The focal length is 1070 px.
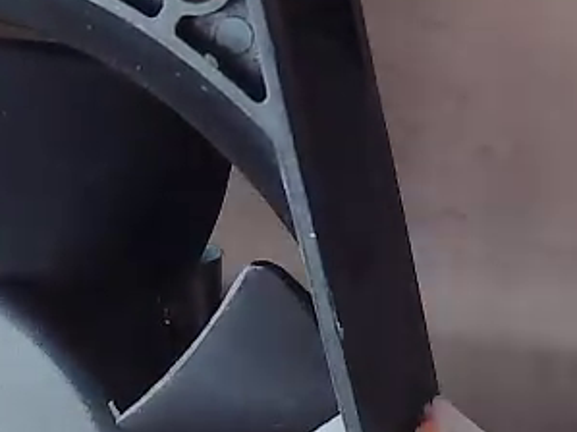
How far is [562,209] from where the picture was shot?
8.31 inches

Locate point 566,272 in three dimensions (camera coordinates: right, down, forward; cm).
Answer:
(5.6, 1.1, 21.2)

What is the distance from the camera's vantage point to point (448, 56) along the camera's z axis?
0.713ft

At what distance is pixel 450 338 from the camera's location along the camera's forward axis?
0.222 m

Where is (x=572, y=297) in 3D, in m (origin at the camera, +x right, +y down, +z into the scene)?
(0.058, 0.017, 0.212)

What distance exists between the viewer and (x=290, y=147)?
10.9 cm

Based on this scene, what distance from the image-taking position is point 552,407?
0.705 feet

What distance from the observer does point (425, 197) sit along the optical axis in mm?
222

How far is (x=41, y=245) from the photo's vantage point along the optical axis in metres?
0.132

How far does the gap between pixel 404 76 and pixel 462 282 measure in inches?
1.77

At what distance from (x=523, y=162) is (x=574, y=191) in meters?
0.012

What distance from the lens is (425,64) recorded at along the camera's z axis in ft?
0.720

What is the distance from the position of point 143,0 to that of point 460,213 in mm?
123
